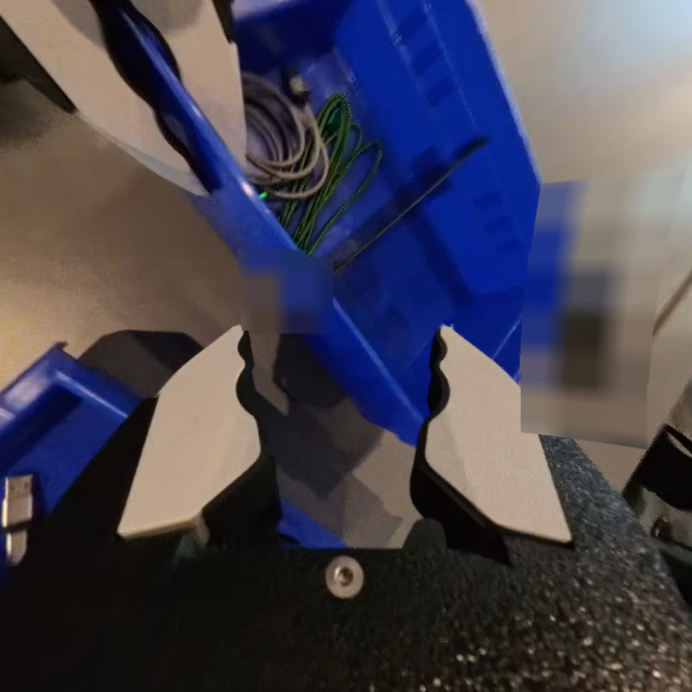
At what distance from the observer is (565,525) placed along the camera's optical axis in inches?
2.40

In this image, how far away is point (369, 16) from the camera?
0.818ft

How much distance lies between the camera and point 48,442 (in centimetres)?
21.0

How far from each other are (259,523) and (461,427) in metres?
0.19

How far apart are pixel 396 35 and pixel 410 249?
15.8cm

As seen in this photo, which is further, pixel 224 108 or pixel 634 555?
pixel 224 108

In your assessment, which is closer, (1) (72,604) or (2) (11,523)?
(1) (72,604)

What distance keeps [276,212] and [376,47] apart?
0.15m

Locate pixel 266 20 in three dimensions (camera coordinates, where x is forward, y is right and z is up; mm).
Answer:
(204, -50, 201)

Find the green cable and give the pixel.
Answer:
[330, 173]

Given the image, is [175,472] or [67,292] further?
[67,292]

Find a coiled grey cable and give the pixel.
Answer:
(284, 148)

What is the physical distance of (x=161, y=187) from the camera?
0.756 ft

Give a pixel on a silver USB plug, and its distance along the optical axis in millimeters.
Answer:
(15,504), 198 millimeters

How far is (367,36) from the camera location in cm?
25.9

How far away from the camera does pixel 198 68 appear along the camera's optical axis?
0.13 m

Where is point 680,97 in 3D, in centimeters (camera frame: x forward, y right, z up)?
(53.5, 53.2, 39.5)

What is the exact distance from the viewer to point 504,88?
0.23 meters

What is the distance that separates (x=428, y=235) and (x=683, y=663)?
1.069 feet

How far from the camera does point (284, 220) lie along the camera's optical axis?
0.26 metres
